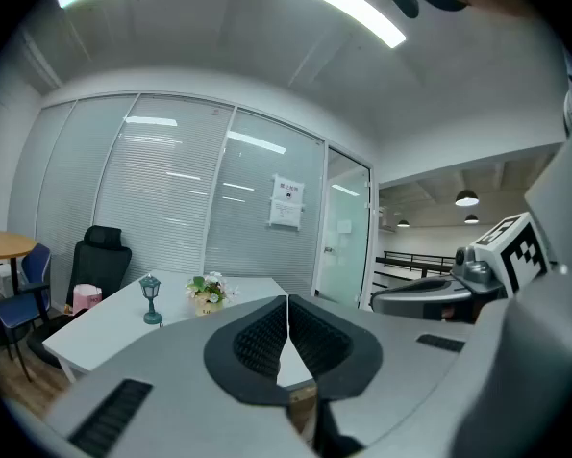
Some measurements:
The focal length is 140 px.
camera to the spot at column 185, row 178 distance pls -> I'd estimate 102.2 cm.
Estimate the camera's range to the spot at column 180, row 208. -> About 101.0 cm from the camera.
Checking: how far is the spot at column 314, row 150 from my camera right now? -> The spot at column 314, row 150 sits about 155.6 cm away.
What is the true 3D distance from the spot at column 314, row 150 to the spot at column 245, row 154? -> It's about 81.3 cm.
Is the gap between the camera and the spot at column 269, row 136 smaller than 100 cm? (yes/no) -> No
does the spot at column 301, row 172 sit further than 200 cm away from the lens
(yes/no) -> No
